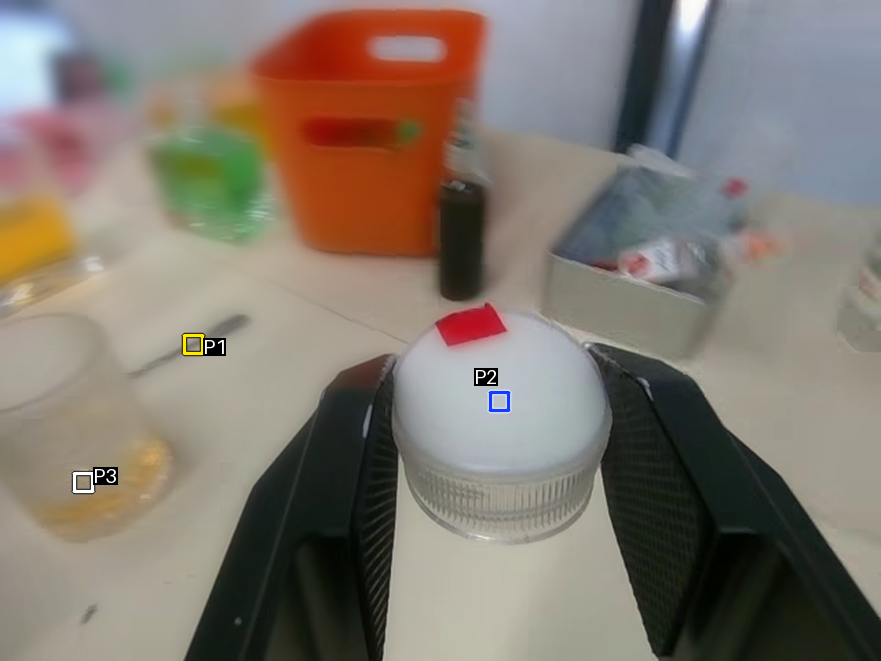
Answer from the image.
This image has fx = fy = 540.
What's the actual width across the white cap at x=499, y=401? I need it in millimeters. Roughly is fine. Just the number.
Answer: 33
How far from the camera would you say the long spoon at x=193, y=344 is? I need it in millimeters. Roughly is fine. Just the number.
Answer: 386
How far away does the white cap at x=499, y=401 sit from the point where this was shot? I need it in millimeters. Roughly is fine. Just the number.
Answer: 81
